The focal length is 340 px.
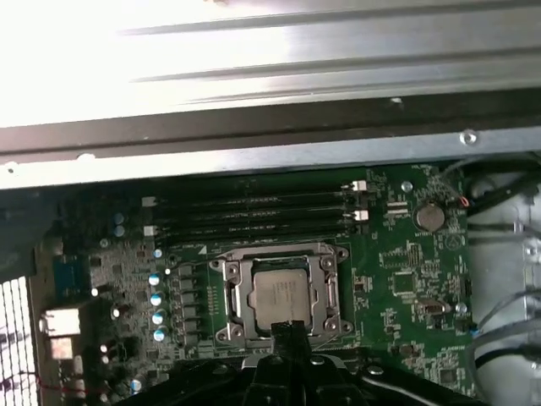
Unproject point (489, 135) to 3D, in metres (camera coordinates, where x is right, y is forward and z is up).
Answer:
(0.066, 0.099, 0.021)

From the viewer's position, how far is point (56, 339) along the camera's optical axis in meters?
0.223

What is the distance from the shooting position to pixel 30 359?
21.2 cm

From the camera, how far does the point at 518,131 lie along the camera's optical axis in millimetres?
98

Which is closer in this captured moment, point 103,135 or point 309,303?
point 103,135

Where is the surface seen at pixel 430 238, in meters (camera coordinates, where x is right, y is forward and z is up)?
(0.121, 0.250, -0.024)

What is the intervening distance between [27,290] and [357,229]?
222 mm

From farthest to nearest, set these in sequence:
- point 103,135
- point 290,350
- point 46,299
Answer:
point 46,299
point 290,350
point 103,135

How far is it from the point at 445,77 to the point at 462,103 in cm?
20.7

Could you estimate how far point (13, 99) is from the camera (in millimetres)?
270

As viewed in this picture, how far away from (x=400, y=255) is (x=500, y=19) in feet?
0.684

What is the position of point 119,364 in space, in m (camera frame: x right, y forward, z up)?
(-0.113, 0.251, -0.120)

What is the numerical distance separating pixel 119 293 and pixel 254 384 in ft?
0.621

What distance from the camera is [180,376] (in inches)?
3.91

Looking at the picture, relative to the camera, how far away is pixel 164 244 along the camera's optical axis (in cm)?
24.5

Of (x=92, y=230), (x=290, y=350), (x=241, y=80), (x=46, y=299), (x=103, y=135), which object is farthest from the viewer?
(x=241, y=80)

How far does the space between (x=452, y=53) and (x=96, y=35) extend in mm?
289

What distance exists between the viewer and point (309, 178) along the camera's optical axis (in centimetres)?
24.8

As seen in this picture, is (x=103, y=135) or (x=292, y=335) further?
(x=292, y=335)

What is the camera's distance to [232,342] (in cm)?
25.0

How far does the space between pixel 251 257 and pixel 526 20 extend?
11.38 inches

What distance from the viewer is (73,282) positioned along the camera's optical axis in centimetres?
24.5

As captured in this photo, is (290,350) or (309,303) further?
(309,303)
